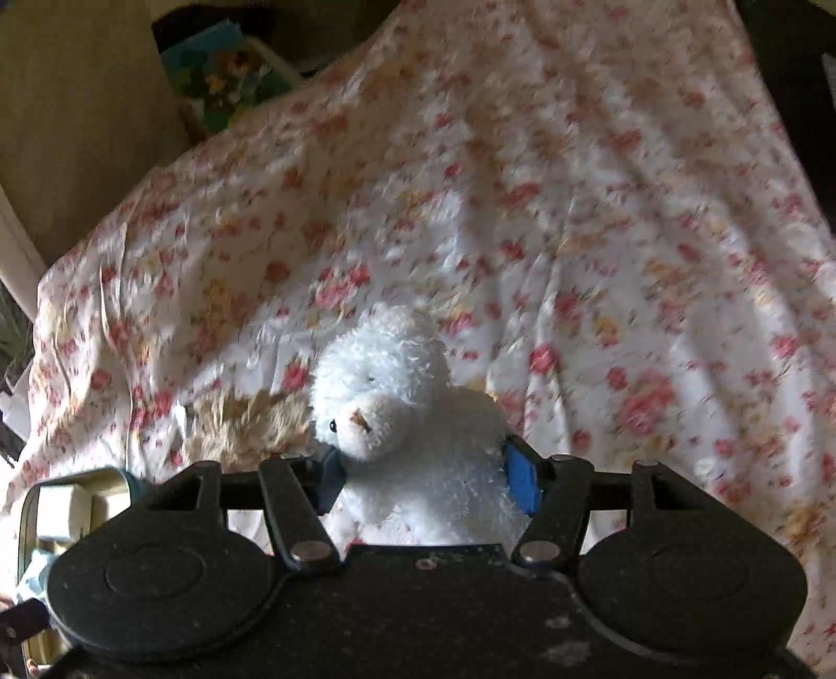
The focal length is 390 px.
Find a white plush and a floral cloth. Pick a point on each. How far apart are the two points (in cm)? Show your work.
White plush: at (419, 442), depth ≈ 11.4 cm
Floral cloth: at (581, 180), depth ≈ 35.8 cm
Difference across the image ≈ 25.6 cm
Depth difference = 35.8 − 11.4 = 24.4 cm
Straight-line distance = √(difference across the image² + depth difference²) = √(25.6² + 24.4²) = 35.4 cm
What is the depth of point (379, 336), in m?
0.12
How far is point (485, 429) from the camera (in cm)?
12.0
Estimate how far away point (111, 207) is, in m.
0.40
